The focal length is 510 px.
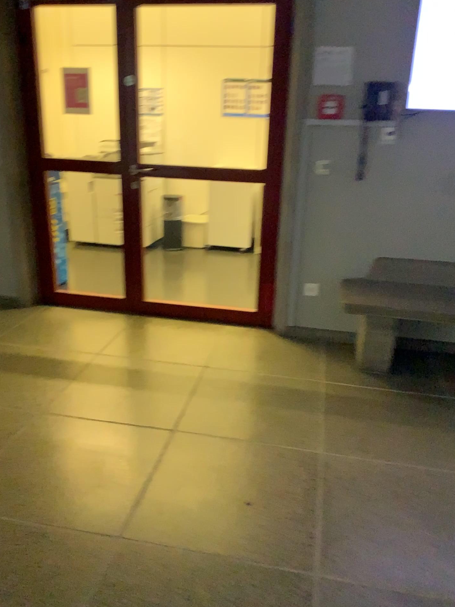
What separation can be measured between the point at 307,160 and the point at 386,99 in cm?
56

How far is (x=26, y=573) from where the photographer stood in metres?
1.64

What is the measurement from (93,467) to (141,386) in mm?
709

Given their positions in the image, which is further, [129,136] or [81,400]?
[129,136]

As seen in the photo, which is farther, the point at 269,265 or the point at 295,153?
the point at 269,265

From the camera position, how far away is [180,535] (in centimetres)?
182

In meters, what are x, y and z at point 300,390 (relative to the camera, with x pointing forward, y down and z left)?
(2.83, 0.48, -0.40)

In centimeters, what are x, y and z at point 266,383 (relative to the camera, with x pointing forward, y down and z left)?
(290, 45, -22)

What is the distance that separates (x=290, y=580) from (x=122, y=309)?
254cm

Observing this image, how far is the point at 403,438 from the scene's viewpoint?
2.44m

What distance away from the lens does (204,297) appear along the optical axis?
12.7ft

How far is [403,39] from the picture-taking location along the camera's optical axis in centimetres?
285

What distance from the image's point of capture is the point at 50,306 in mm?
3869

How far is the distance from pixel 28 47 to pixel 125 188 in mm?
1115

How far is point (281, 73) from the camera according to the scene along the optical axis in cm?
315

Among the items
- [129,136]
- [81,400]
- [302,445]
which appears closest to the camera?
[302,445]

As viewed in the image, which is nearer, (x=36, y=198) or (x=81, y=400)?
(x=81, y=400)

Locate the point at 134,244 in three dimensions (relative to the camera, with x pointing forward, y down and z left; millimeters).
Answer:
(3712, -432, 677)

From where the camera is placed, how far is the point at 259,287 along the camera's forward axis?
3.65m

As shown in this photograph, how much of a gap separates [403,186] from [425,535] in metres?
2.02

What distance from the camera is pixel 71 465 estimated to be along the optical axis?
215cm

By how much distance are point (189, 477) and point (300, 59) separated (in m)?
2.43

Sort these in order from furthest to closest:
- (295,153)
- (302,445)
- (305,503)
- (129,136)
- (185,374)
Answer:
(129,136), (295,153), (185,374), (302,445), (305,503)
